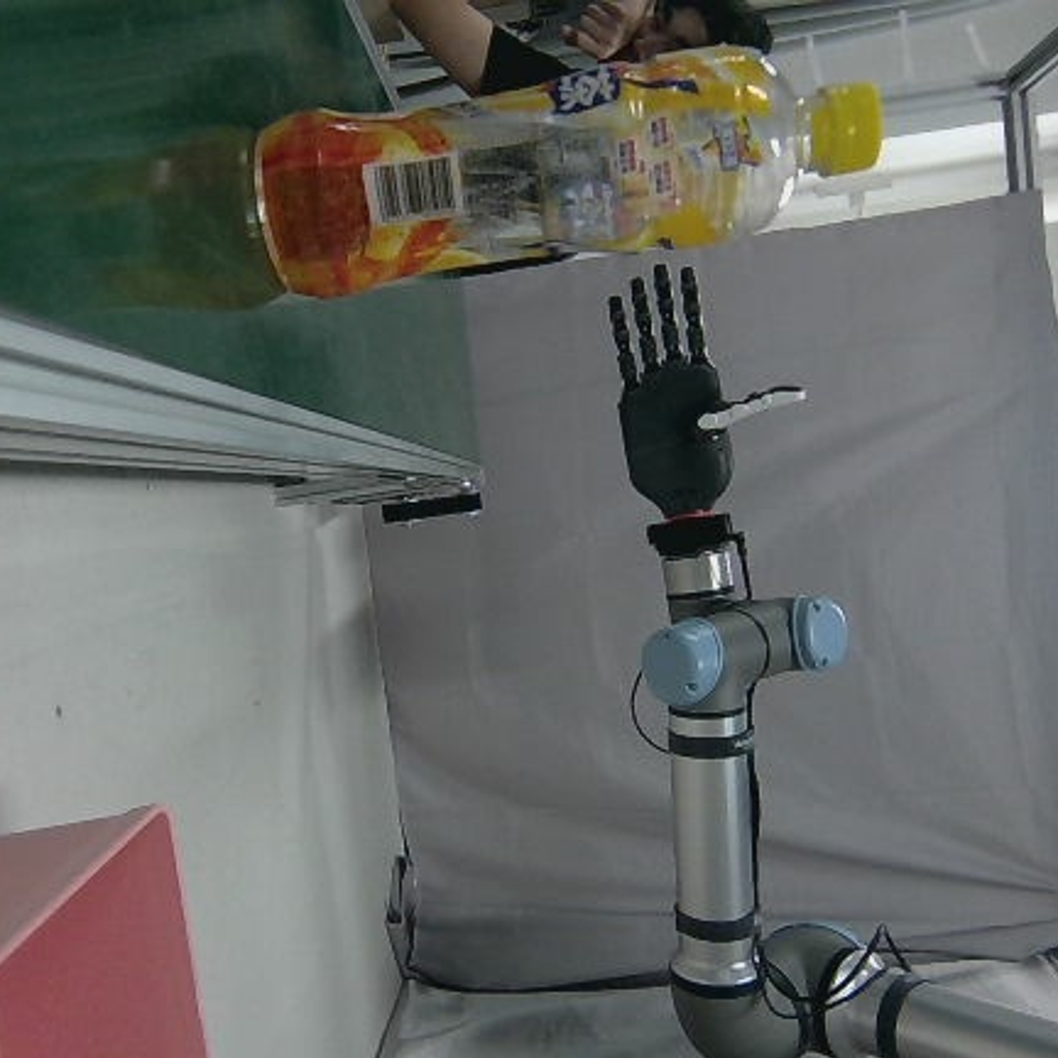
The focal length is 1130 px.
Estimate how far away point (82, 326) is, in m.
0.243
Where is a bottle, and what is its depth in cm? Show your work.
Location: (540, 184)
Endpoints: (556, 82), (581, 252)
Size in the image = √((581 − 556)² + (252 − 82)²) = 172 px
Physical size ≈ 6.2 cm
Depth = focal length × physical size ÷ size in the image = 1130 × 6.2 ÷ 172 = 40.7 cm
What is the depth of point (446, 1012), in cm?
144.7
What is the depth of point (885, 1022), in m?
1.107
